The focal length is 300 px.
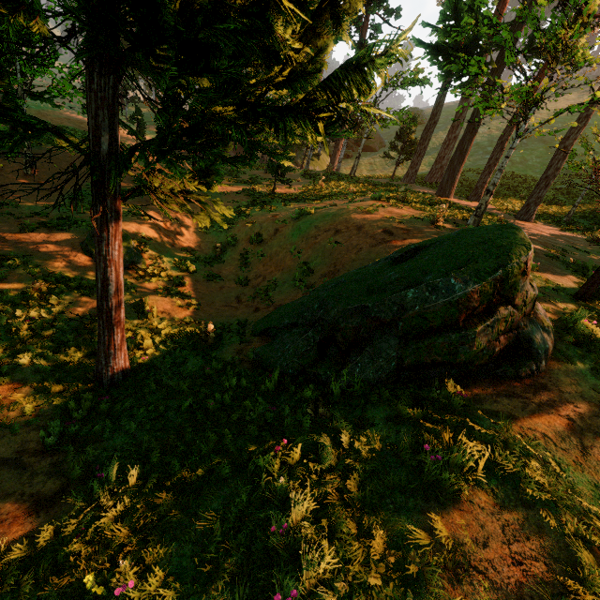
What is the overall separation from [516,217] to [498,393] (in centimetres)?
1614

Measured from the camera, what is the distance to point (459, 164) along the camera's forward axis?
1833 centimetres

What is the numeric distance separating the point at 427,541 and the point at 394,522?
1.11ft

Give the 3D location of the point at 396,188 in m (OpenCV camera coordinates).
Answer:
(6.21, -7.18, 19.39)

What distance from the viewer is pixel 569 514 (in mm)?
3137

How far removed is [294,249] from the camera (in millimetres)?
11773

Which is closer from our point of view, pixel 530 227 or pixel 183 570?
pixel 183 570

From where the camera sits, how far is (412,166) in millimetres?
24719

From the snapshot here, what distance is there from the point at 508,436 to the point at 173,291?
386 inches

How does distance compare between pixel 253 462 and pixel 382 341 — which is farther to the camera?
pixel 382 341

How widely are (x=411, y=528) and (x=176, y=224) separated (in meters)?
14.8

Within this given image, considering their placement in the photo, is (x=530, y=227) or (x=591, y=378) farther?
(x=530, y=227)

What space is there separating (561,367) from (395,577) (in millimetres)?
4309

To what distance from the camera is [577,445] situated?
12.3 feet

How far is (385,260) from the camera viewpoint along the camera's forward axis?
21.7 feet

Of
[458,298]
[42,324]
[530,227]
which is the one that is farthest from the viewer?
[530,227]

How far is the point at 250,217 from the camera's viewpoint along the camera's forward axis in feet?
49.6

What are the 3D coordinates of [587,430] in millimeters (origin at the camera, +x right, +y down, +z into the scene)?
(3760, 1711, 3926)

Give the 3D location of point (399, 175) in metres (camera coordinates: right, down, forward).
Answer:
(11.66, -14.51, 35.03)

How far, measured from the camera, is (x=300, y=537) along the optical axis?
2.97m

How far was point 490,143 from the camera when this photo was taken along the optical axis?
3853cm

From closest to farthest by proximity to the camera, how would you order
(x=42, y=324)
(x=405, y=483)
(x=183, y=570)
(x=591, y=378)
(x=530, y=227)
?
1. (x=183, y=570)
2. (x=405, y=483)
3. (x=591, y=378)
4. (x=42, y=324)
5. (x=530, y=227)

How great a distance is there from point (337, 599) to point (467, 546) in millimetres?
1338
